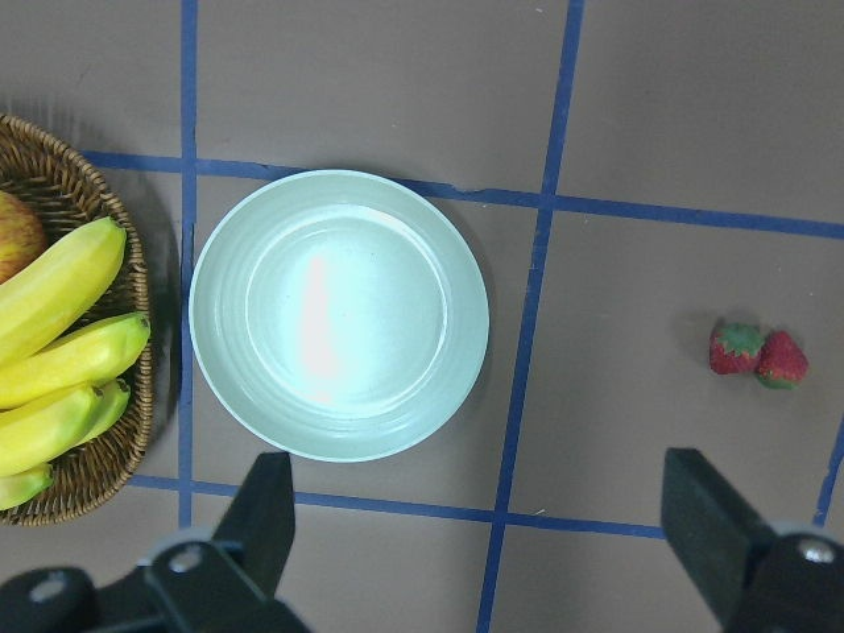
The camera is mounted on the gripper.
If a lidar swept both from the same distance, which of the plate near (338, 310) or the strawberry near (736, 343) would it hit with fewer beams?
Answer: the strawberry
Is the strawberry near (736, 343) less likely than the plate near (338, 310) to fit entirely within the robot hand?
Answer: no
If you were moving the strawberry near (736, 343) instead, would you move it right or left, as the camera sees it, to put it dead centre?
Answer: left
